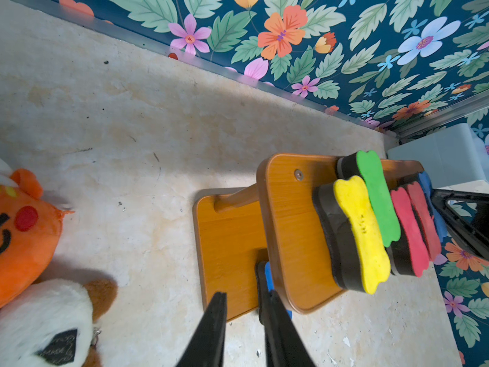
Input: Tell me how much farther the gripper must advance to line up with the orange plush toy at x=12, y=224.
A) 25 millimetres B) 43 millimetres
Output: B
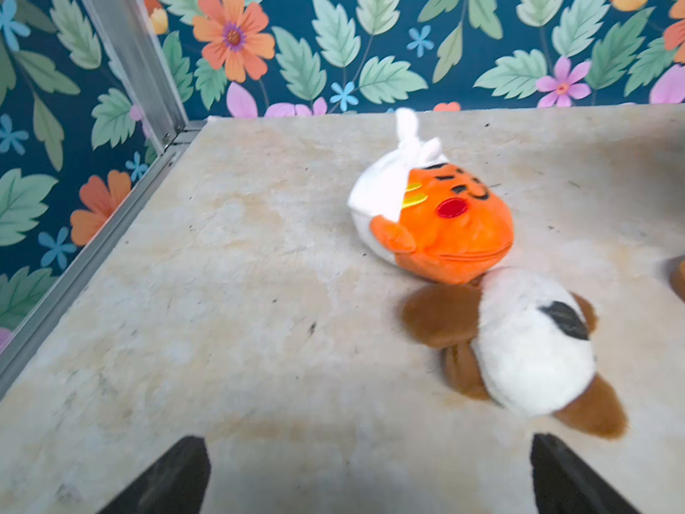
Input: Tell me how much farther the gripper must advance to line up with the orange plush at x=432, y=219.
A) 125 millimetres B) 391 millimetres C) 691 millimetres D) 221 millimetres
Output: A
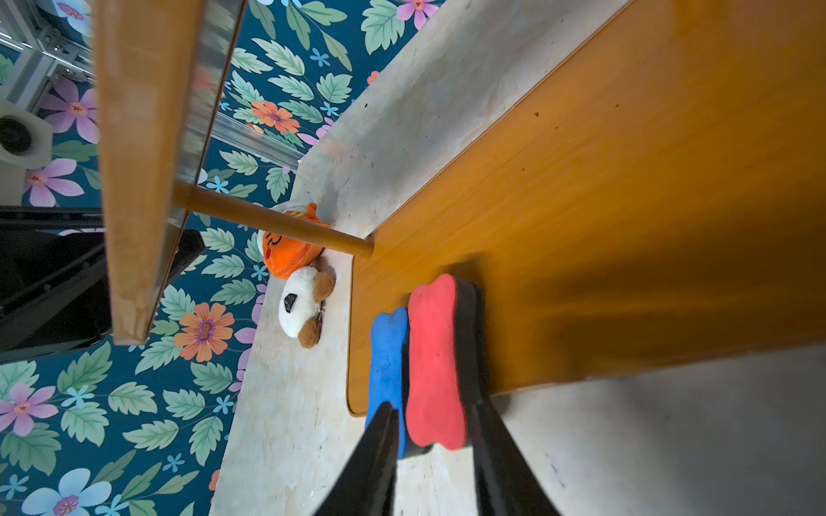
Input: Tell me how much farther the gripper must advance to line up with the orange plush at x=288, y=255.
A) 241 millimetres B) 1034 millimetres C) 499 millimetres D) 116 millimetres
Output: A
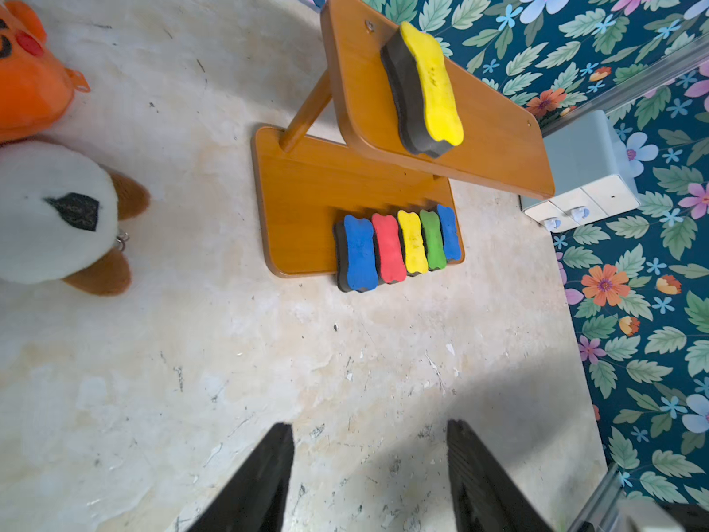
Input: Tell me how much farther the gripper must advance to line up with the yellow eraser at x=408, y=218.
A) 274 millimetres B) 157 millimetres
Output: A
